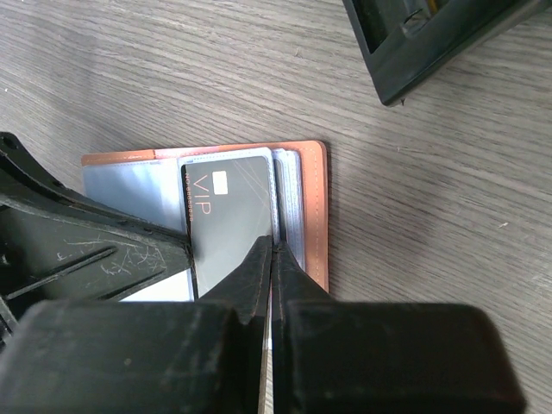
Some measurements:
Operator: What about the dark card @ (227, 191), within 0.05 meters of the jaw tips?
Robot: Yes.
